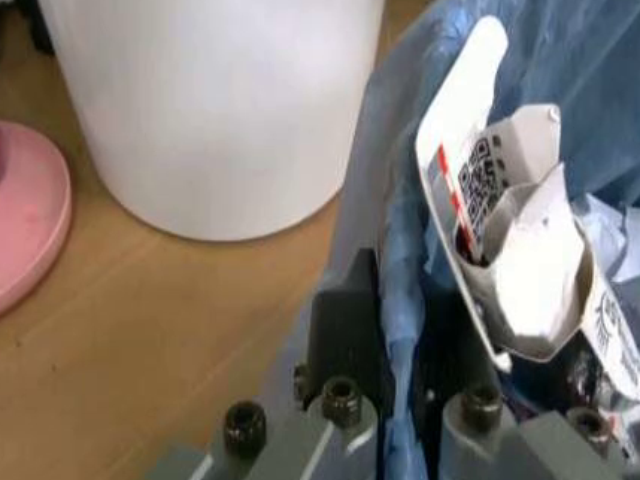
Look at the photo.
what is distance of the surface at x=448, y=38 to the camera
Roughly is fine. ~5 inches
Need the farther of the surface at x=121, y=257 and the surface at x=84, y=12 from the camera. The surface at x=121, y=257
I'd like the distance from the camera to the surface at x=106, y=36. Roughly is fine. ~16 inches
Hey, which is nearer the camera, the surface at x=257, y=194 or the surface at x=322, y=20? The surface at x=322, y=20
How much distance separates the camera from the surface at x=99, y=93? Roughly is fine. ~18 inches
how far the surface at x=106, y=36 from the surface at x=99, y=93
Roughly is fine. ~2 inches
